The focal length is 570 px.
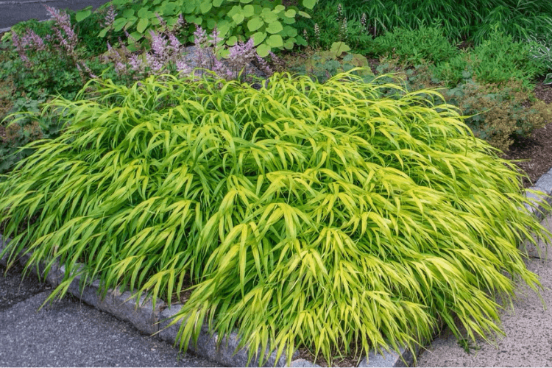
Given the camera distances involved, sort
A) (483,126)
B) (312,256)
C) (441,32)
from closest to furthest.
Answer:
(312,256) → (483,126) → (441,32)

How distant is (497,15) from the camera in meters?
6.63

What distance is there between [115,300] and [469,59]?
13.5 ft

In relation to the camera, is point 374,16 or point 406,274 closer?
point 406,274

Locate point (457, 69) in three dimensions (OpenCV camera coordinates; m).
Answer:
(1.70, -1.07, 5.33)

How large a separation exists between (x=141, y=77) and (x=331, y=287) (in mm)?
2399

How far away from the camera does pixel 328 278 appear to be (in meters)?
2.41

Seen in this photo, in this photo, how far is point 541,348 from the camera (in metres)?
2.64

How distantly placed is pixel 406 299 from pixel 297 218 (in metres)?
0.62

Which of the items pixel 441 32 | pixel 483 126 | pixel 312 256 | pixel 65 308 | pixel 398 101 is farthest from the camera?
pixel 441 32

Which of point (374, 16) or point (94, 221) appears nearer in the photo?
point (94, 221)

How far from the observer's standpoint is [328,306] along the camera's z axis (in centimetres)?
239

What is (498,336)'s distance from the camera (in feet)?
8.87

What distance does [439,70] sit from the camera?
17.3 ft

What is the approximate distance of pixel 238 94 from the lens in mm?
3553

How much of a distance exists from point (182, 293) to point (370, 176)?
109 cm

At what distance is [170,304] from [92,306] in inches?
21.9

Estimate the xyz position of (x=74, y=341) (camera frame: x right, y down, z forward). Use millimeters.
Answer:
(-939, 736, 2646)

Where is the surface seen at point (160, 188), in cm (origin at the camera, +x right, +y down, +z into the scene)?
(-57, 2, 281)

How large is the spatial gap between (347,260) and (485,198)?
0.98m

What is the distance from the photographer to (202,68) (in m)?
4.18

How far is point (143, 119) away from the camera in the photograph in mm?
3328

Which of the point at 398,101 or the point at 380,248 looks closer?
the point at 380,248
